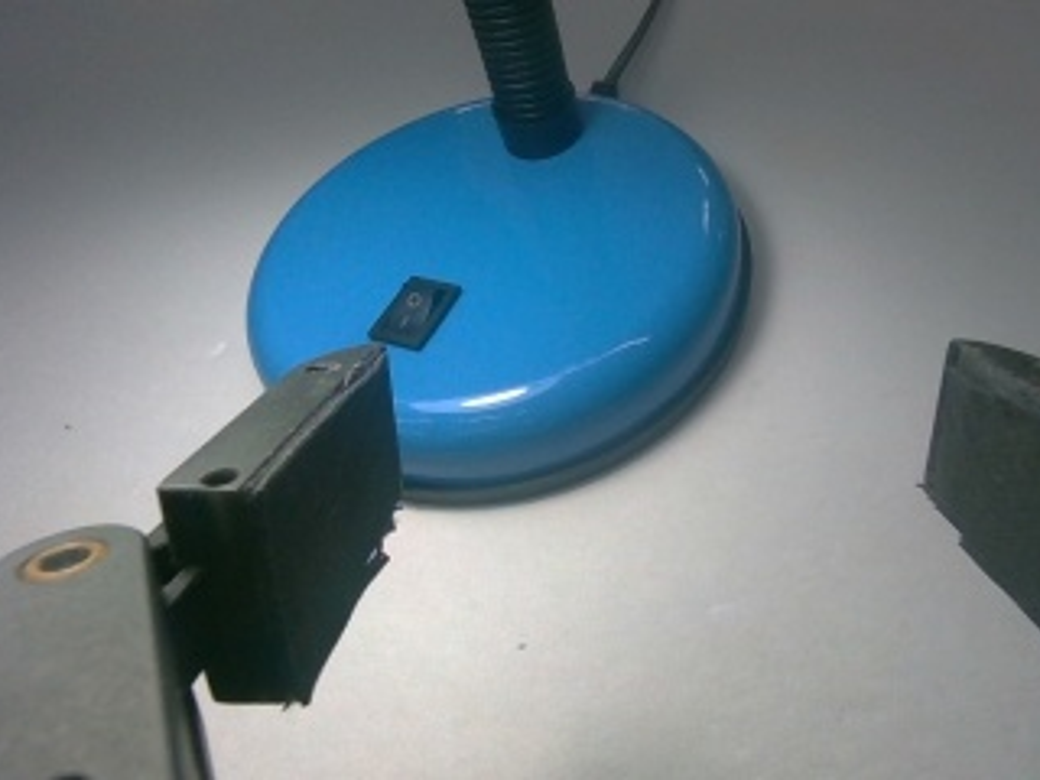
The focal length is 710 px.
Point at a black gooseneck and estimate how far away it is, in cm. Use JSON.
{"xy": [518, 76], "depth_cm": 18.6}
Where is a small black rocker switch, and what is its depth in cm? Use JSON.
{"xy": [414, 310], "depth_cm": 17.1}
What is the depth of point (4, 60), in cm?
36.2
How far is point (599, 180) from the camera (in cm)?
19.4
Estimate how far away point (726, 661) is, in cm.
13.8
